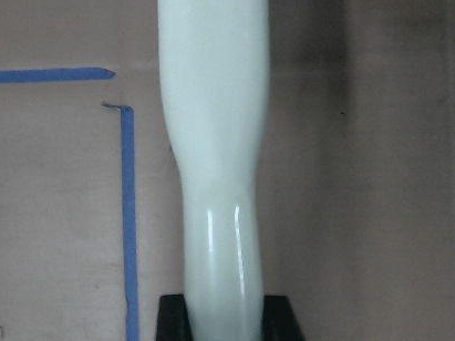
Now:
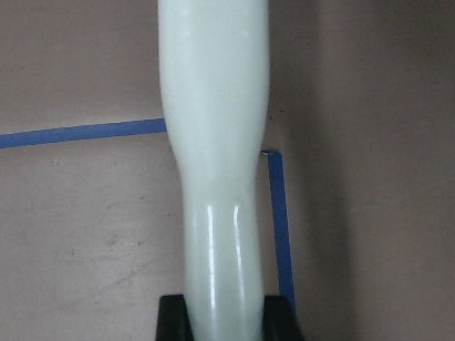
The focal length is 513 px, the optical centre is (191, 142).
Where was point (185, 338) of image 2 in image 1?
on the gripper
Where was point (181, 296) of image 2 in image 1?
on the gripper
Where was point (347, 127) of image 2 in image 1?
hidden
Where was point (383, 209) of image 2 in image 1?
hidden
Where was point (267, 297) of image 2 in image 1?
on the gripper
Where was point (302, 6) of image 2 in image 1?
out of view
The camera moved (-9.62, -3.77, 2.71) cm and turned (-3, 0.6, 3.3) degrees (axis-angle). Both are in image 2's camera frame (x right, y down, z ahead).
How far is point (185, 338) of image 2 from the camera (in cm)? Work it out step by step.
Match in image 1: it moves with the camera, so can't triangulate
Estimated depth ≈ 13.6 cm
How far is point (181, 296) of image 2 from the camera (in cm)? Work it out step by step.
Match in image 1: it moves with the camera, so can't triangulate
Estimated depth ≈ 15.6 cm
